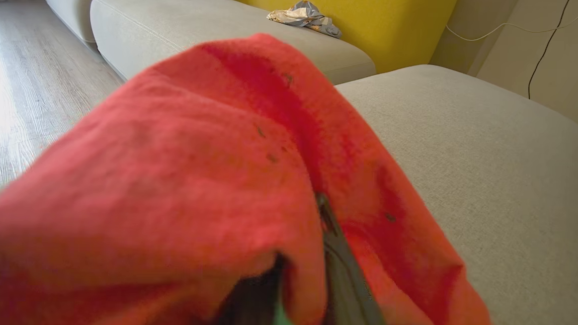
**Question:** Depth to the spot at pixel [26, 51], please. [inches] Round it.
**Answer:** 50 inches.

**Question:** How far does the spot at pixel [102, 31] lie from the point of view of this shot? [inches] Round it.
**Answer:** 37 inches.

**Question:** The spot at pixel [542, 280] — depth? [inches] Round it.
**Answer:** 8 inches.

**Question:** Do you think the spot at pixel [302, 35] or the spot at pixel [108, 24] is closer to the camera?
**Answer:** The spot at pixel [302, 35].

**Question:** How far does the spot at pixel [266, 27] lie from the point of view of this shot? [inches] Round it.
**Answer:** 28 inches.

